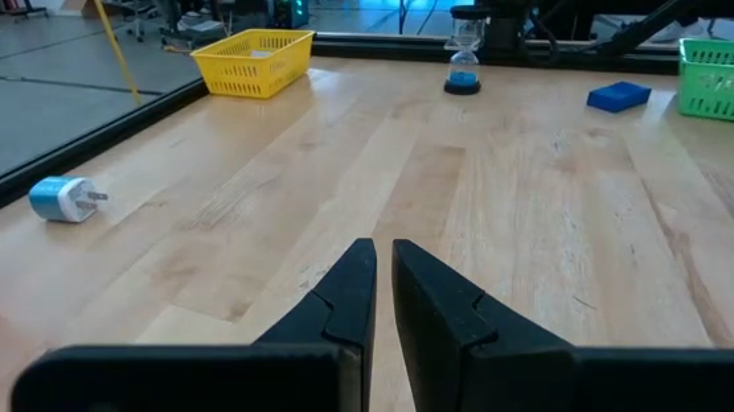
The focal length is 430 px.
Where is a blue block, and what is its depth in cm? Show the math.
Position in the image: (616, 97)
Edges: (592, 105), (649, 87)
Span in the image = sqrt((649 - 592)**2 + (105 - 87)**2) = 60 px
True span ~ 6.7 cm
Depth = focal length * true span / span in the image = 430 * 6.7 / 60 = 48.0 cm
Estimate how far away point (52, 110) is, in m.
2.973
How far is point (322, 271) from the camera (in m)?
0.266
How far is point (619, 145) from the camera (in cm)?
38.9
